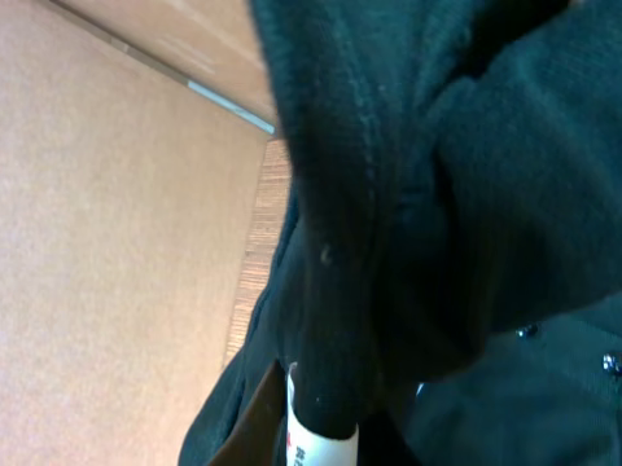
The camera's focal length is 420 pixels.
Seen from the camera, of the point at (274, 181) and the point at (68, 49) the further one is the point at (274, 181).
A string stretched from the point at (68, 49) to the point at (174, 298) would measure 23.1 cm.
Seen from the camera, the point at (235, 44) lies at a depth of 32.5 cm.
